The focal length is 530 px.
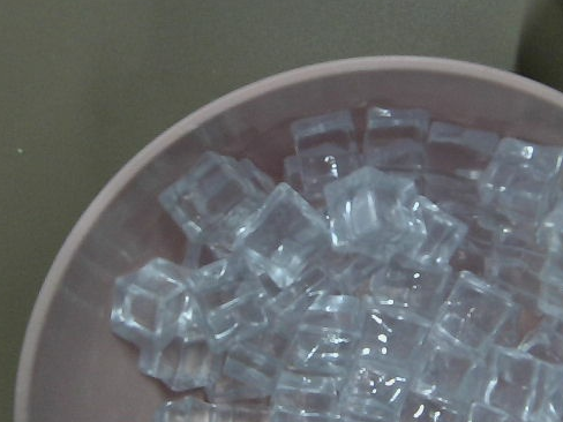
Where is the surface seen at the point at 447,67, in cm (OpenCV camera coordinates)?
(4.2, -3.7, 13.4)

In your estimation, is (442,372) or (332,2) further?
(332,2)

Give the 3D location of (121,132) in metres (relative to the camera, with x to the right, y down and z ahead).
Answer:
(-0.069, -0.034, 0.234)

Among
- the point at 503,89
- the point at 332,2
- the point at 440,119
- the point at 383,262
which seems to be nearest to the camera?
the point at 503,89

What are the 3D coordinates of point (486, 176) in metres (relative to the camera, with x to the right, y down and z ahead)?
(0.067, -0.011, 0.171)

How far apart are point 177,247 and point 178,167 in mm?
41

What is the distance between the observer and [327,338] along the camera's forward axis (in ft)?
0.63

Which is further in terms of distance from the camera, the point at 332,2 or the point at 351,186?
the point at 332,2

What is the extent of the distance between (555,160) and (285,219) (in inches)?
3.35

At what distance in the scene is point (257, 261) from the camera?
0.18 metres

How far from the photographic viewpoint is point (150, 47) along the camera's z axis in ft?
0.75

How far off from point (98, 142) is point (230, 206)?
9.3 cm

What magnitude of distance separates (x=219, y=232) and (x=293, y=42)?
0.10m

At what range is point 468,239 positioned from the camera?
0.614 ft

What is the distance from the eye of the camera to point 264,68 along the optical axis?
22.9 cm

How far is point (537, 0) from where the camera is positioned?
0.23 m

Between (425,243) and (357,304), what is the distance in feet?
0.11

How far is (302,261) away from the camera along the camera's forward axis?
0.18 metres

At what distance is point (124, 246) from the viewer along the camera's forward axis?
16.3 centimetres

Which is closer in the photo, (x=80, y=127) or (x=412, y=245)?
(x=412, y=245)

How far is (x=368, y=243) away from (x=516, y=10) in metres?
0.13

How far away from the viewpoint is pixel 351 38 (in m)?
0.23

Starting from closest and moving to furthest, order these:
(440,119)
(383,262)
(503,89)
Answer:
(503,89)
(440,119)
(383,262)
